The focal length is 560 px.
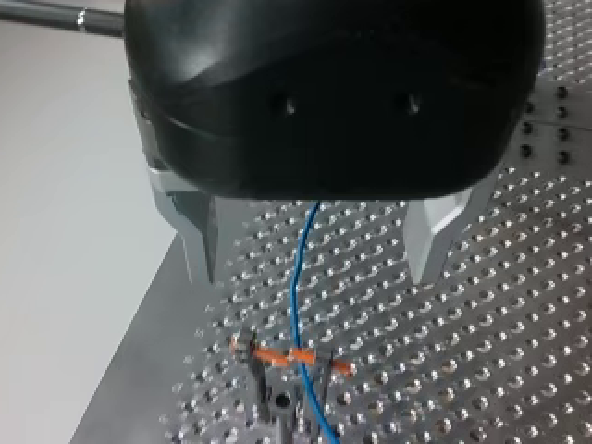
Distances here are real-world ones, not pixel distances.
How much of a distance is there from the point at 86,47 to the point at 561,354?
579 millimetres

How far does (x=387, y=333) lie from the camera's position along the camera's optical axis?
37.7 centimetres

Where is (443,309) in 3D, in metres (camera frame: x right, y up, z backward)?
(0.100, -0.060, -0.389)

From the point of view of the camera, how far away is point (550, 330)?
38.1 centimetres

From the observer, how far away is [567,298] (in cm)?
39.7

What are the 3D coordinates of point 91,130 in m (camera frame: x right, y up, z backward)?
(-0.200, 0.090, -0.546)

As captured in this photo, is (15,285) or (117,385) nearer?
(117,385)

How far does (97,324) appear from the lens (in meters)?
0.403

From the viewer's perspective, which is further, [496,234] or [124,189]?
[124,189]

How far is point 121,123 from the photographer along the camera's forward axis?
0.549 m

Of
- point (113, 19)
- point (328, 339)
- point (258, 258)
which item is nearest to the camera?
point (328, 339)

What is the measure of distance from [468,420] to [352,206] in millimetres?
181

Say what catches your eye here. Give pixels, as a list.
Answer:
- clip [293, 356]

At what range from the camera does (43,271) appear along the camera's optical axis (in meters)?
0.434

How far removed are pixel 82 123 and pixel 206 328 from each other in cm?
28.7

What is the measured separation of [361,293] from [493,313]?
0.088m

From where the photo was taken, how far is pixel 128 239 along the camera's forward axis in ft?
1.462

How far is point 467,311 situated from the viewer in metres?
0.389
